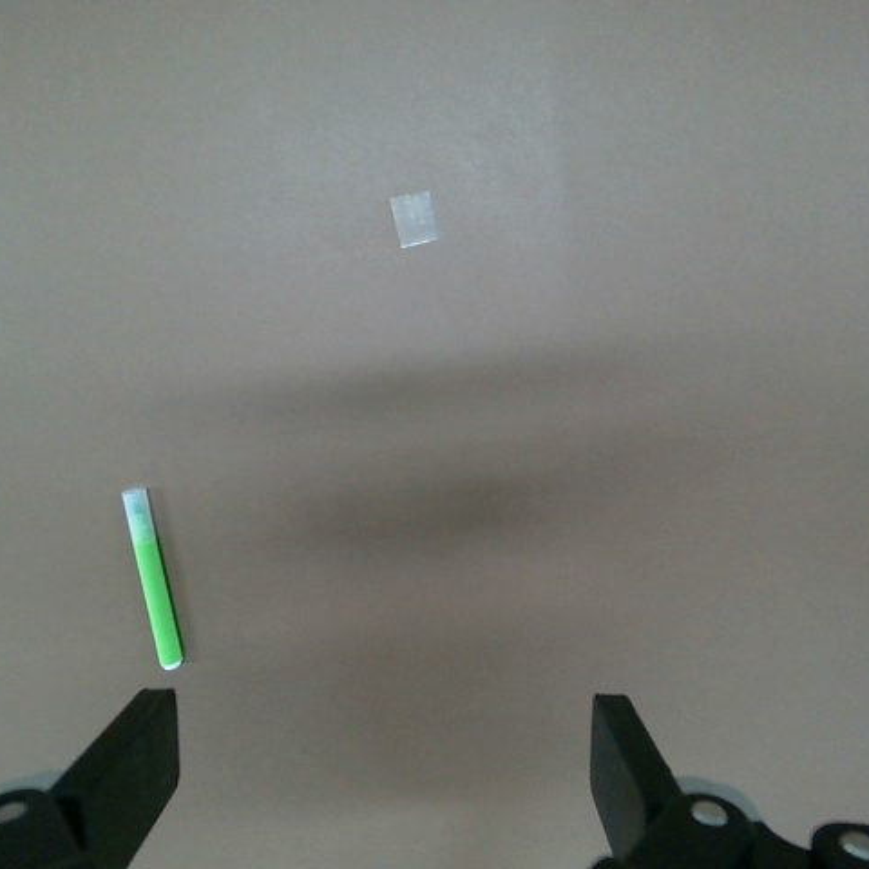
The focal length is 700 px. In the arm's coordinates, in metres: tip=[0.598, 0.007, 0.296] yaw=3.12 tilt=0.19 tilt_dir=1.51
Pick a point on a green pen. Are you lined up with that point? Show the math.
Green pen: pixel (152, 582)
Going straight down, the gripper lands at: (417, 413)
Gap right in the picture ≈ -0.185 m
Gap up in the picture ≈ -0.114 m
Picture right, in the arm's axes = (cos(yaw), sin(yaw)) = (cos(3.12), sin(3.12)) = (-1.000, 0.022)
Picture up, in the arm's axes = (-sin(yaw), cos(yaw)) = (-0.022, -1.000)
Move = gap right * picture right + gap up * picture up = -0.185 * (-1.000, 0.022) + (-0.114) * (-0.022, -1.000) = (0.188, 0.110) m
Goal = tip + move = (0.598, 0.007) + (0.188, 0.110) = (0.786, 0.117) m
Distance to move = sqrt(0.188^2 + 0.110^2) = 0.218 m
Lined up (within 0.02 m)? 0.218 >= 0.02, so no
